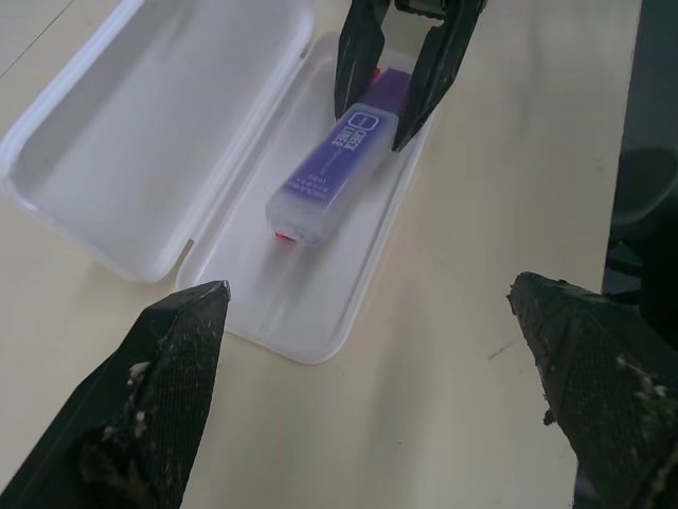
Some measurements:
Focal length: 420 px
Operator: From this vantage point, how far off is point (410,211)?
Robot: Point (410,211) sits about 229 mm away.
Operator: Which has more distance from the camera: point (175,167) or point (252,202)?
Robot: Point (252,202), I'd say.
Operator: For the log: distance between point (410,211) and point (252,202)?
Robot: Just about 87 mm.
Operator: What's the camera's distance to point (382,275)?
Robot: That's 216 mm.
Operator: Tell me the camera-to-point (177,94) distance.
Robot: I'd say 181 mm.
